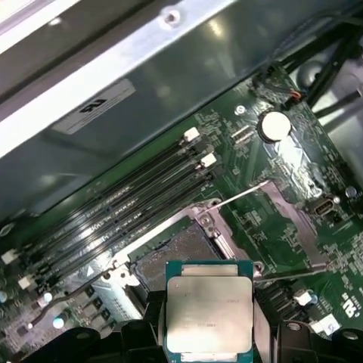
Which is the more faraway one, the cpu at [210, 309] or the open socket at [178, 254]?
The farther one is the open socket.

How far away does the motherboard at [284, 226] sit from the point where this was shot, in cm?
It's 21.6 cm away.

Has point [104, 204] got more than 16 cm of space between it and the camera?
Yes

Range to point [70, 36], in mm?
It's 66 mm away.

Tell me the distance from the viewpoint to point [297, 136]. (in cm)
Somewhere near 21.5 cm.

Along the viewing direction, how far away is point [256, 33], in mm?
I'd estimate 134 mm.

